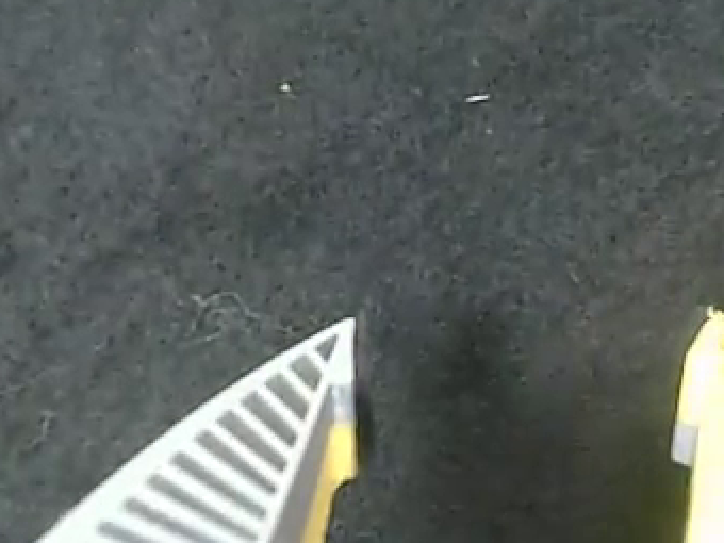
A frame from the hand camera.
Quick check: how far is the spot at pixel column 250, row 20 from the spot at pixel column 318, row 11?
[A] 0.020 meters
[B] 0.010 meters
[B]
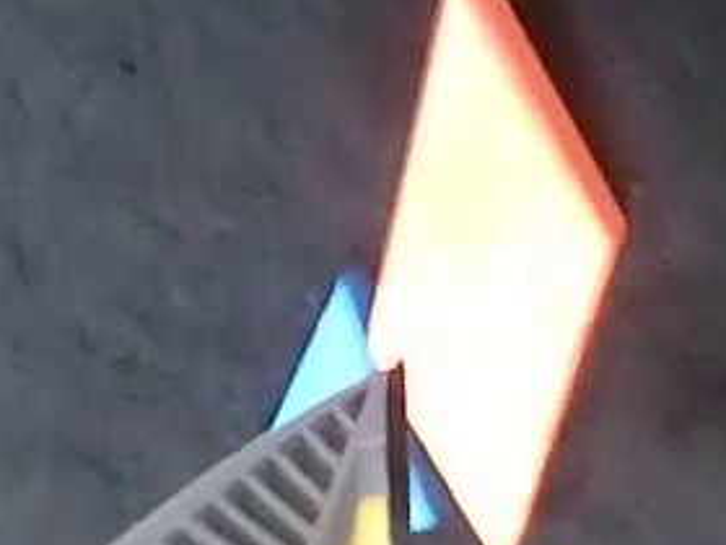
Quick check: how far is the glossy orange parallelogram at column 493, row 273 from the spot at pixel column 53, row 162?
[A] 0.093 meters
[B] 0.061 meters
[B]
